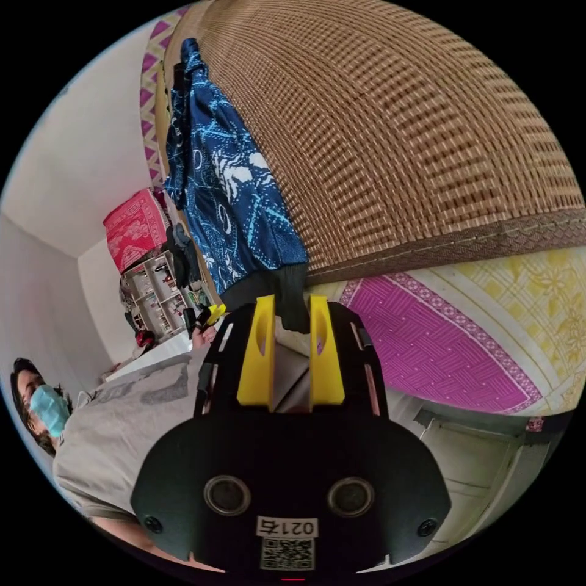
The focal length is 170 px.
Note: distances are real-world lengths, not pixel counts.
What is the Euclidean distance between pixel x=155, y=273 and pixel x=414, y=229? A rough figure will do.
3.1 m
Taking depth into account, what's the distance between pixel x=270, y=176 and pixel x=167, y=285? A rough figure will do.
2.9 m
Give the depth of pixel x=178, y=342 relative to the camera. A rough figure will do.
2.0 m
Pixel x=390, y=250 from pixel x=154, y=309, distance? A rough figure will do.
3.2 m
